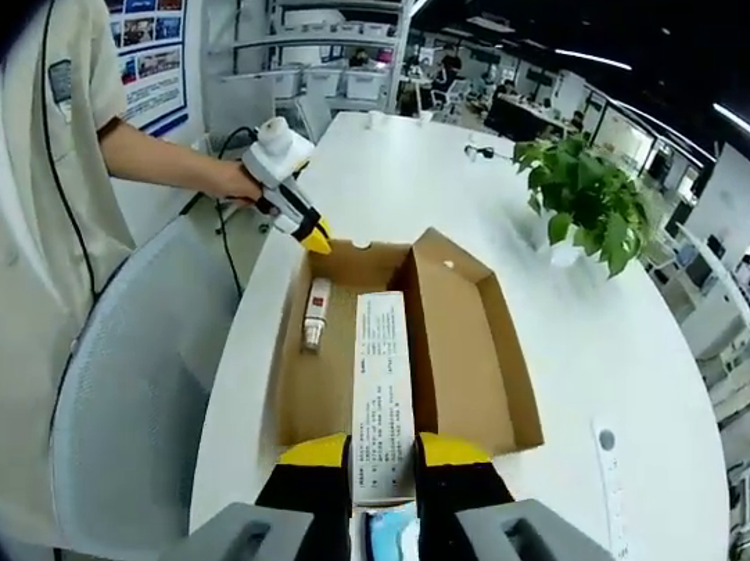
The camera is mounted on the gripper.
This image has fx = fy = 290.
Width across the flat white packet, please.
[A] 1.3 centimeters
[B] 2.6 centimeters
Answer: B
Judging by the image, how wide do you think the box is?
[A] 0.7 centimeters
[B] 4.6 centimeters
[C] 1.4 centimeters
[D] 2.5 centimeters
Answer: D
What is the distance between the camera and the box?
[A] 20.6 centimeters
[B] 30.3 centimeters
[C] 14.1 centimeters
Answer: C
